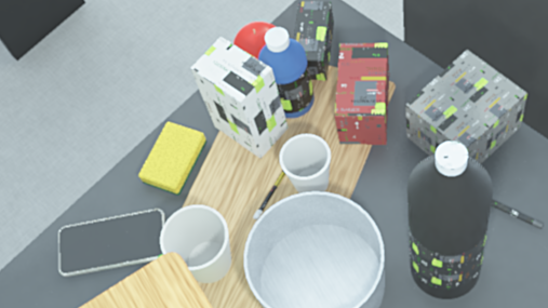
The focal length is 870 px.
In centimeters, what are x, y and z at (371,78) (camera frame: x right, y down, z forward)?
(13.1, -10.2, 117.9)

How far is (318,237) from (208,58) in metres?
0.28

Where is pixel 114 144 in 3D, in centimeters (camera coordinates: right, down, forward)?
(-43.7, -2.7, 235.5)

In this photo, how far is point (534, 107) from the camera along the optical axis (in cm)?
159.1

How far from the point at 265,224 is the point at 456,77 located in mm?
317

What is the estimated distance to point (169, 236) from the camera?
112.2cm

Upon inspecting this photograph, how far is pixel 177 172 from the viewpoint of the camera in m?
1.22

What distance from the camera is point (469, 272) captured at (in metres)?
1.04

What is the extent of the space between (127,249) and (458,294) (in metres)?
0.45

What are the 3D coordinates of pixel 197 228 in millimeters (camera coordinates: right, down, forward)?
(-103, 100, 1157)

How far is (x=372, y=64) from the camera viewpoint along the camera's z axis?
3.902ft

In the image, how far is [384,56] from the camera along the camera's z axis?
119.2 cm

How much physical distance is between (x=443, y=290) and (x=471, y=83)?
10.67 inches

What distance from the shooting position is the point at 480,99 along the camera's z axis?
1.13 meters

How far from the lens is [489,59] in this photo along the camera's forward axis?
1.59 metres

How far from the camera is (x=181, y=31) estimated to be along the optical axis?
2.50 m
